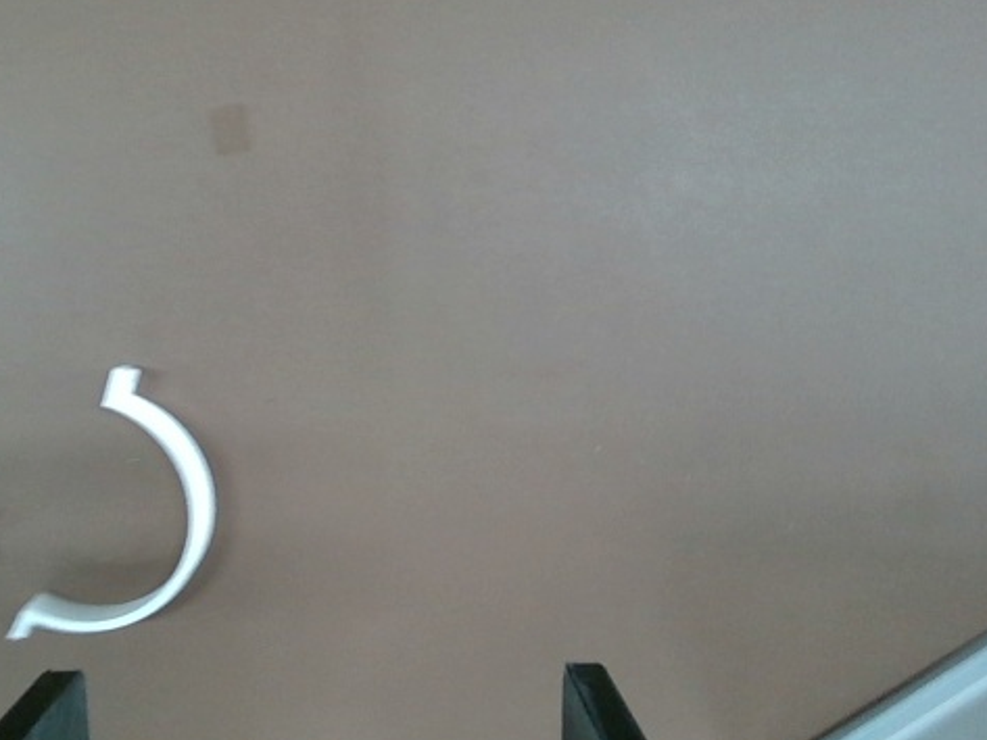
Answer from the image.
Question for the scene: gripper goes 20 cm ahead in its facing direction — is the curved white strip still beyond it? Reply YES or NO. YES
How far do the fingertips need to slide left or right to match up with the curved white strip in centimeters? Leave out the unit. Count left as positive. 21.0
